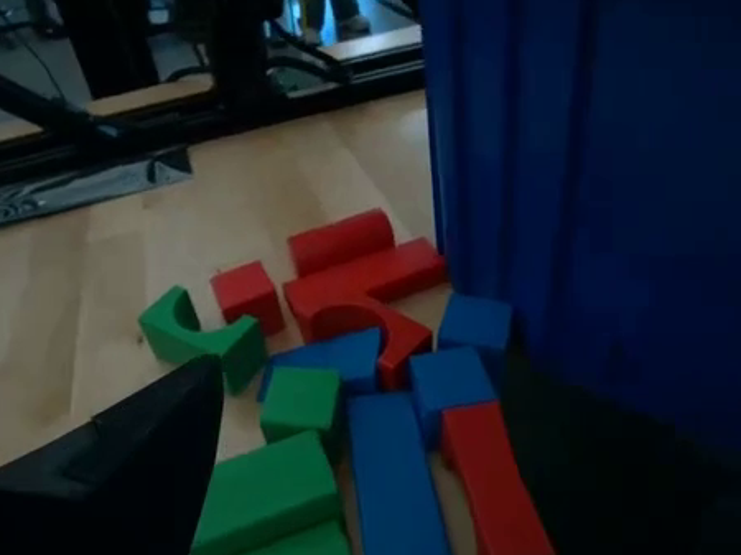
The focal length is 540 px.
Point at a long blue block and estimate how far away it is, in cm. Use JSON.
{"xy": [348, 353], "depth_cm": 24.7}
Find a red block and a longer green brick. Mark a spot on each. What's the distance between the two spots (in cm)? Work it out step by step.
Red block: at (246, 292), depth ≈ 28.3 cm
Longer green brick: at (270, 491), depth ≈ 19.5 cm
Difference across the image ≈ 7.5 cm
Depth difference = 28.3 − 19.5 = 8.8 cm
Total distance = √(difference across the image² + depth difference²) = √(7.5² + 8.8²) = 11.6 cm
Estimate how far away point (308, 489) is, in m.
0.19
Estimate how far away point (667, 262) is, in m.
0.15
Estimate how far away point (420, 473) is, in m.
0.21
